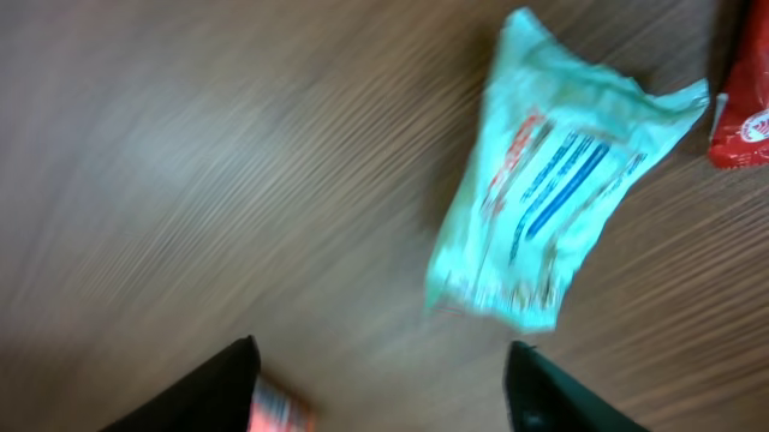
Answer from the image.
The sideways and vertical offset from the gripper's axis to the teal packet at <578, 132> is 7 centimetres to the right and 4 centimetres up.
Lining the jaws up with the red sachet at <740, 127> requires a translation of 14 centimetres to the right and 4 centimetres up.
To be level with the teal packet at <578, 132>, the gripper must still advance 6 centimetres.
The forward offset of the red sachet at <740, 127> from the gripper's fingertips along the tool axis is 8 centimetres.
